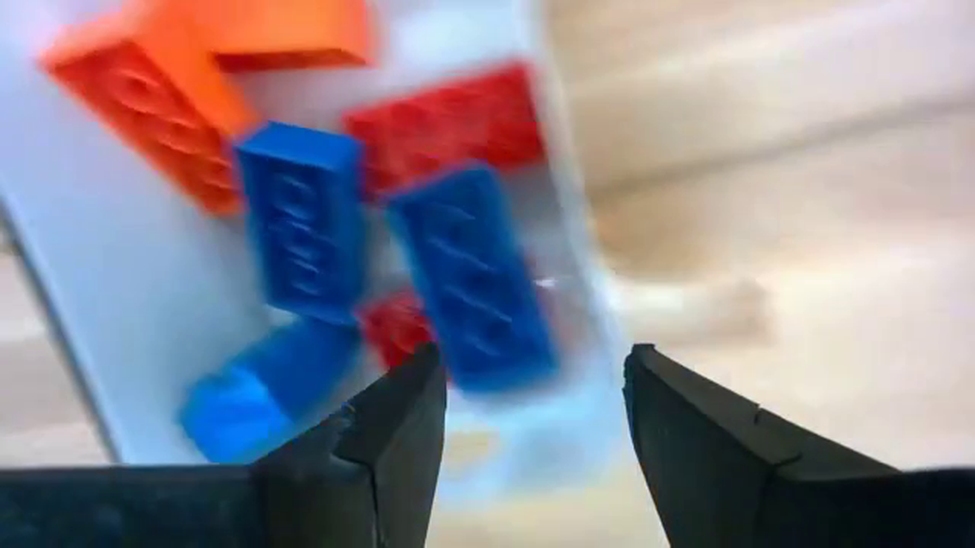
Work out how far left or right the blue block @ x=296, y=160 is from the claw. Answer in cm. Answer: left: 6.7 centimeters
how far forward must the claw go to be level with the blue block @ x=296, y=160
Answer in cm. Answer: 5.0 centimeters
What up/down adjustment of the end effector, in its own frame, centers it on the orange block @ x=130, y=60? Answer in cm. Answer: up: 6.6 centimeters
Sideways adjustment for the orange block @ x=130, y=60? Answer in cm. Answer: left: 10.9 centimeters
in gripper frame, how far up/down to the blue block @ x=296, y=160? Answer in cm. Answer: up: 3.9 centimeters
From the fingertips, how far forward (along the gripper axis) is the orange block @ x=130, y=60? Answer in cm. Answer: 4.9 centimeters
